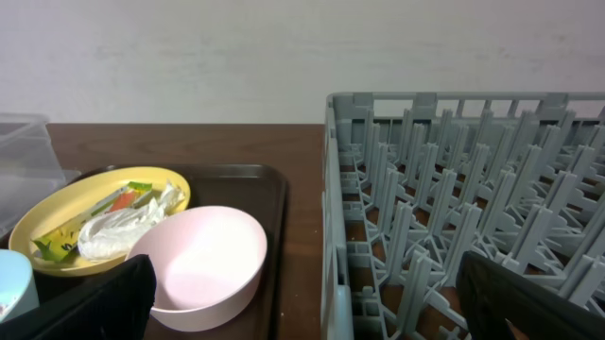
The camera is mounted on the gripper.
Point [508, 260] sits 26.4 cm from the camera.
From the viewpoint of this photo, point [596, 189] is 38.0 cm away.
From the viewpoint of this photo, point [298, 263] is 31.1 cm away.
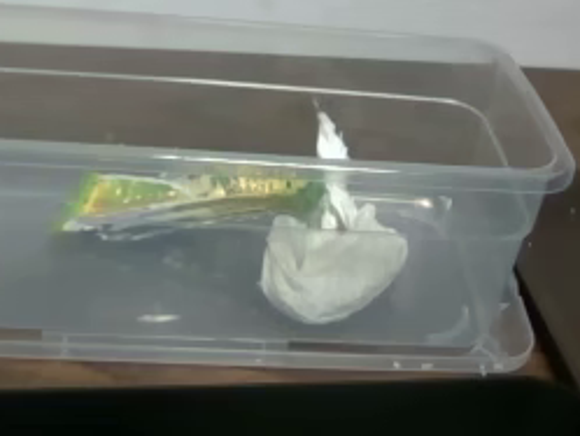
Point [478, 350] sits 34.0 cm from the camera.
From the viewpoint of this photo, point [227, 388] is 26.4 cm away.
From the viewpoint of this photo, point [434, 47] is 36.8 cm away.
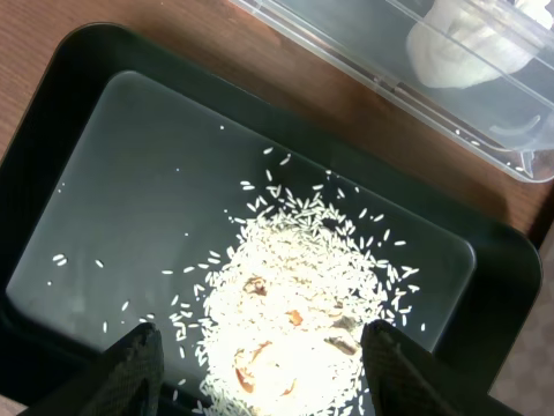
Point [444, 45] sits 16.7 cm from the camera.
From the viewpoint of this photo, point [307, 378] is 22.0 cm away.
From the viewpoint of this photo, point [254, 332] is 21.7 cm away.
